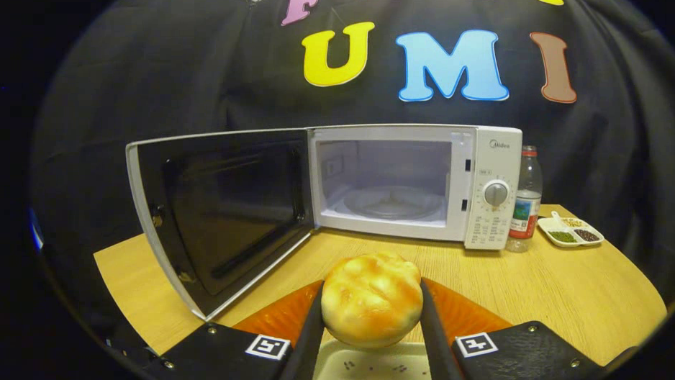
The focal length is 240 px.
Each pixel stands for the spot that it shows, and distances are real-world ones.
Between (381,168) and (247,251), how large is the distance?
463 millimetres

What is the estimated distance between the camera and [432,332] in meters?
0.078

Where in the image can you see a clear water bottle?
(526, 198)

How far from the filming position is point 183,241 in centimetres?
21.4

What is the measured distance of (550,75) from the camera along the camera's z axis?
1.372 feet

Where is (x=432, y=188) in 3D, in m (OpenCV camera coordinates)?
(0.263, -0.004, 0.621)

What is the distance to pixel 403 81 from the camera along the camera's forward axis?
0.662 meters

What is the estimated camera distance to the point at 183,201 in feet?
0.708

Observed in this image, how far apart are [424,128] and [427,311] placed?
13.03 inches

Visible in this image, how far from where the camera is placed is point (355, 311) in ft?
0.325

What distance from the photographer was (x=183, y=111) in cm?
84.3

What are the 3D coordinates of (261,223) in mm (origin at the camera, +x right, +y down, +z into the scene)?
(-123, 60, 361)

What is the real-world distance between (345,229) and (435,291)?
41.1cm

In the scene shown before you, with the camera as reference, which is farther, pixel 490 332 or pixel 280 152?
pixel 280 152

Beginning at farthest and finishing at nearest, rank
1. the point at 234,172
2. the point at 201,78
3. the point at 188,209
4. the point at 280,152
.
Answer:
the point at 201,78 > the point at 280,152 > the point at 234,172 > the point at 188,209

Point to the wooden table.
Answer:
(576,288)

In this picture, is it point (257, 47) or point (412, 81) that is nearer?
point (412, 81)

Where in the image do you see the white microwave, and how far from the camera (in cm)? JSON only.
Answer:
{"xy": [493, 160], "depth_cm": 29.8}

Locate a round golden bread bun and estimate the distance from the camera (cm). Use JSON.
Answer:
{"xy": [371, 299], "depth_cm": 10.2}

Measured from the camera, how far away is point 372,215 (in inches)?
18.53

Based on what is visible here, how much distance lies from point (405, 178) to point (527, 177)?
1.194 ft
